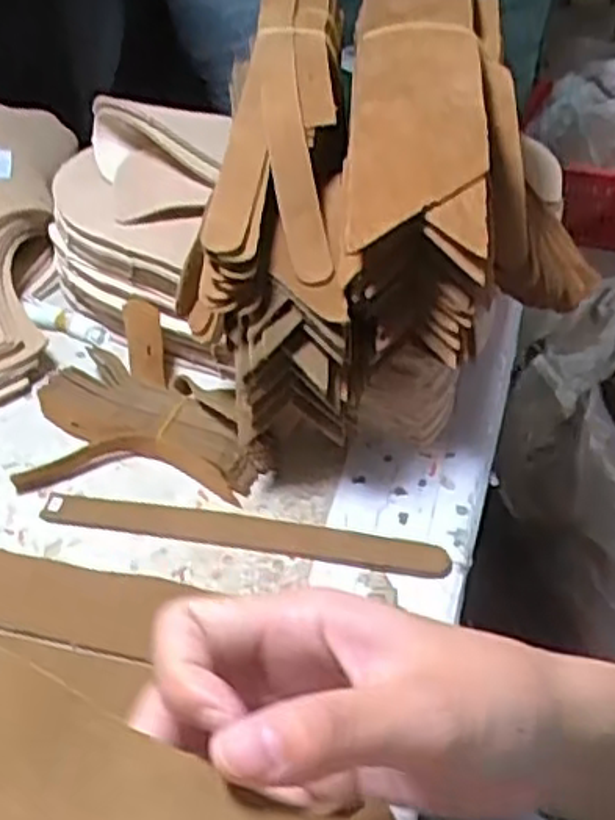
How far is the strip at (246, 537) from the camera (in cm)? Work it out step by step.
Endpoints: (45, 503), (451, 563)
True span ≈ 19.3 cm
Span in pixels = √((451 − 45)² + (563 − 503)²) = 410 px
Focal length ≈ 920 px
Distance = focal length × true span / span in pixels = 920 × 19.3 / 410 = 43.3 cm
